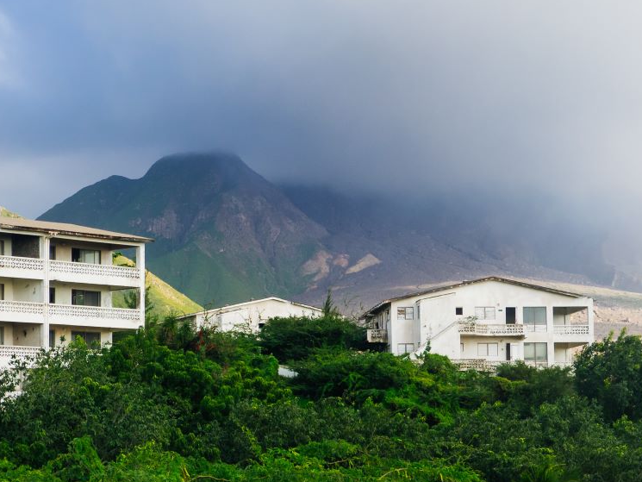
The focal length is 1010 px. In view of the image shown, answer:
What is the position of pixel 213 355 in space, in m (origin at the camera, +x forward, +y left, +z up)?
(46.95, 5.05, -5.37)

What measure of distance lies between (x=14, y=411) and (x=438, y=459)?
1314 centimetres

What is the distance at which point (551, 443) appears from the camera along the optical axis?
107ft

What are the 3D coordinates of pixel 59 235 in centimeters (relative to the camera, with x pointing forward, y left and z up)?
(5017, 1306, 25)

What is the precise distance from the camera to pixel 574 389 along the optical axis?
50.0 metres

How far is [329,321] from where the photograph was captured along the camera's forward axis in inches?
2317

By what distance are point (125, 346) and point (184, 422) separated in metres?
9.67

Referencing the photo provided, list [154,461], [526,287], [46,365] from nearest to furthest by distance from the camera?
1. [154,461]
2. [46,365]
3. [526,287]

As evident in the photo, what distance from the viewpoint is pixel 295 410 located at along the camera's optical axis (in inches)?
1216

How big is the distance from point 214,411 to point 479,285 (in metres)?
32.2

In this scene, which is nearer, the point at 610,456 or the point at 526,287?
the point at 610,456

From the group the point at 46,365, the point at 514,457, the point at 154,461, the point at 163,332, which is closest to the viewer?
the point at 154,461

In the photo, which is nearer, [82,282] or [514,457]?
[514,457]

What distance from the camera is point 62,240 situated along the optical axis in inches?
2014

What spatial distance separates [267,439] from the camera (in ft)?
94.9

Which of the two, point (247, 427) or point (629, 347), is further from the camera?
point (629, 347)

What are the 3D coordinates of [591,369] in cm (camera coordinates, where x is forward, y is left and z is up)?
(5055, -1349, -643)

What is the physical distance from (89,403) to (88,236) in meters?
22.9

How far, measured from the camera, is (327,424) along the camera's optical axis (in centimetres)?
3027

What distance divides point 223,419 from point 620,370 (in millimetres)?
24201

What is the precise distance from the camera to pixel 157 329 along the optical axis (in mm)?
47422

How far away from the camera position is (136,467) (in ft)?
42.8

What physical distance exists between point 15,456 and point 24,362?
14.2 meters
